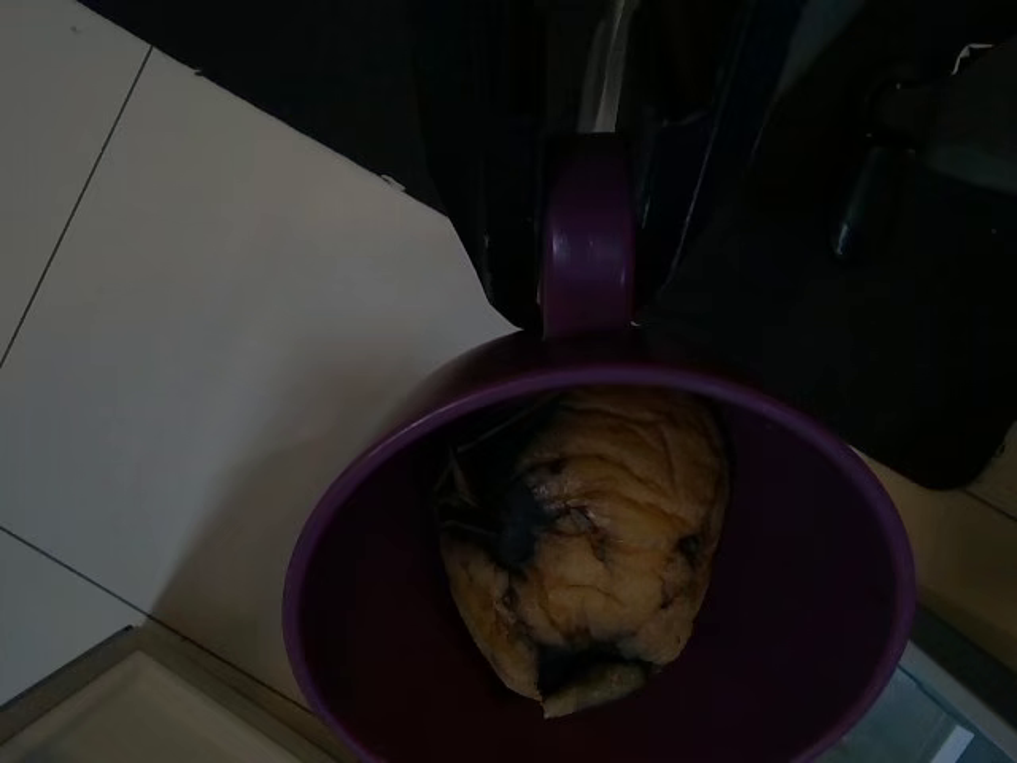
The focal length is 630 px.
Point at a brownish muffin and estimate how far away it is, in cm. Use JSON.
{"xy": [583, 541], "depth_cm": 11.2}
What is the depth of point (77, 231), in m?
0.631
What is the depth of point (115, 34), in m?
0.612
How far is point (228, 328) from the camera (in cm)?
63.5
